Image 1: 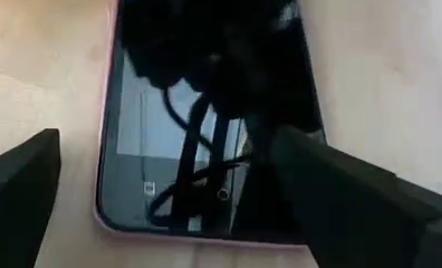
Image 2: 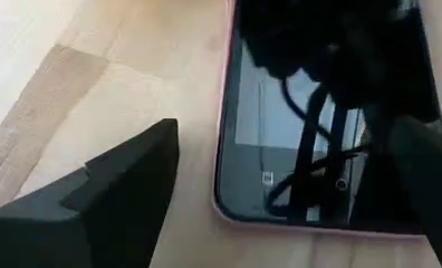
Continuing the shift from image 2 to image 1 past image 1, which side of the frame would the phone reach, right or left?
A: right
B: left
B

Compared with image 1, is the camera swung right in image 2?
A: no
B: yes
A

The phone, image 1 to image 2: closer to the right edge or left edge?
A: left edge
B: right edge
B

